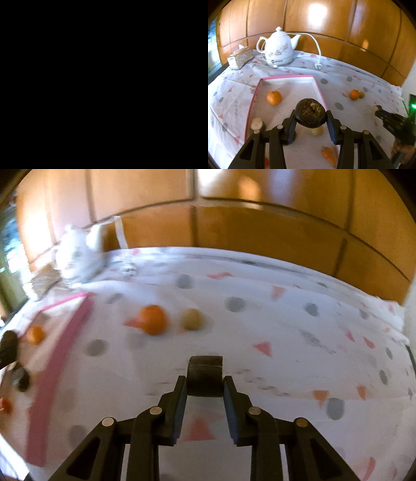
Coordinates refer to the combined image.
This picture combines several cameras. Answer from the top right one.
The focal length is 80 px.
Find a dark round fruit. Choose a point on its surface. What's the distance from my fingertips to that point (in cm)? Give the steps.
Where the fingertips would meet: at (311, 111), depth ≈ 13.1 cm
Dark round fruit: at (310, 112), depth ≈ 9.8 cm
Forward = object depth - fingertip depth = 9.8 - 13.1 = -3.3 cm
Right of the fingertips ≈ -0.1 cm
Down from the fingertips ≈ -0.7 cm
Total distance = sqrt(forward^2 + right^2 + down^2) = sqrt((-3.3)^2 + (-0.1)^2 + (-0.7)^2) = 3.4 cm
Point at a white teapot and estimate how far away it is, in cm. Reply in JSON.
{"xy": [279, 50], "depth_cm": 29.2}
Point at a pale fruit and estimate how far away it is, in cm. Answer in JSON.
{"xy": [318, 131], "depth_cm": 14.6}
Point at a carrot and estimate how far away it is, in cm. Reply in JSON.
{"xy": [328, 155], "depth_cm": 11.1}
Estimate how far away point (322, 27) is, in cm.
33.4
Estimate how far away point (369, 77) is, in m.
0.416
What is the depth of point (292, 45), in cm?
32.6
